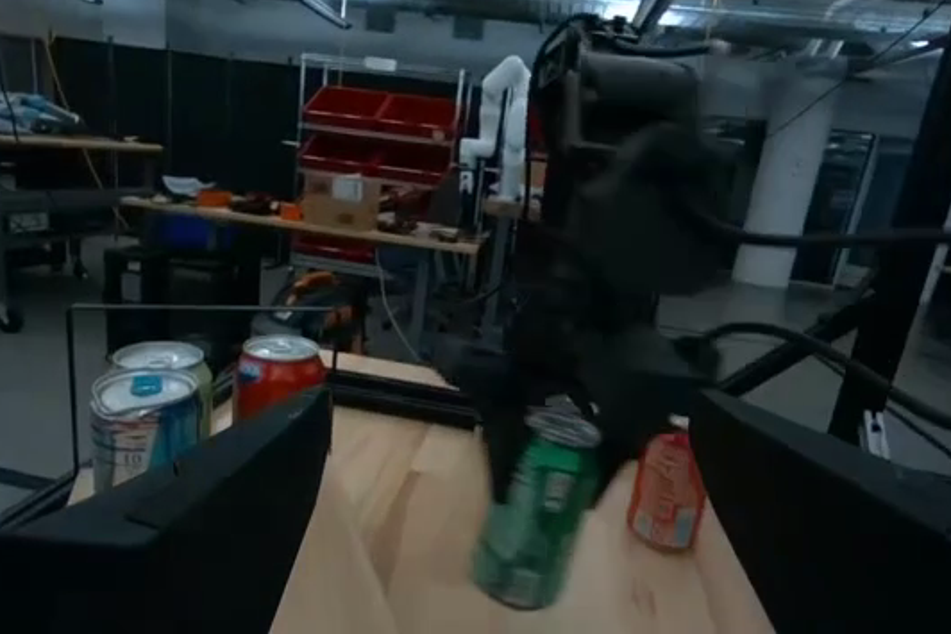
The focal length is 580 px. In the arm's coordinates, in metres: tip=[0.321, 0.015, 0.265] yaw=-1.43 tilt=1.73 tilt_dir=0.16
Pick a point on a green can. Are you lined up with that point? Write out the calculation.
Green can: pixel (535, 502)
Spot straight below the gripper: below the picture
Offset right in the picture ≈ 0.052 m
Offset up in the picture ≈ 0.227 m
Picture right, in the arm's axes = (cos(yaw), sin(yaw)) = (cos(-1.43), sin(-1.43)) = (0.140, -0.990)
Picture up, in the arm's axes = (-sin(yaw), cos(yaw)) = (0.990, 0.140)
Move = offset right × picture right + offset up × picture up = 0.052 × (0.140, -0.990) + 0.227 × (0.990, 0.140) = (0.232, -0.020) m
Goal = tip + move = (0.321, 0.015) + (0.232, -0.020) = (0.553, -0.005) m
Length of the move = √(0.232² + (-0.020)²) = 0.233 m
Lined up (within 0.02 m)? 0.233 ≥ 0.02, so no
